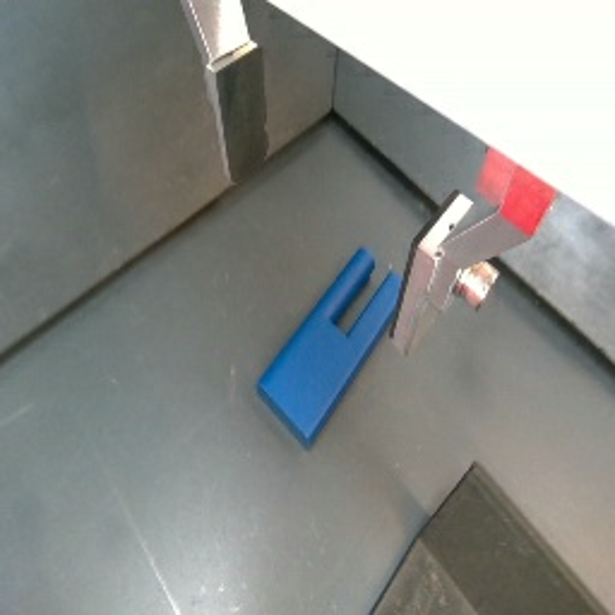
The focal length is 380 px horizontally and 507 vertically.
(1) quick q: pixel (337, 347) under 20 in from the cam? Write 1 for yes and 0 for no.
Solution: 1
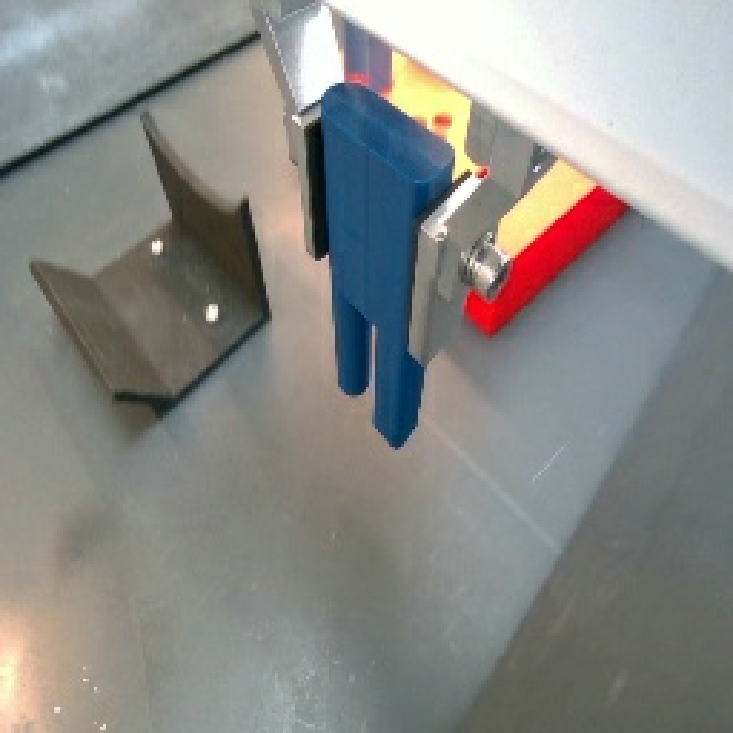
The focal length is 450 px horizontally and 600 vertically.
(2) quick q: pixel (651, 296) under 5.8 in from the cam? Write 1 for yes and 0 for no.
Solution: 0
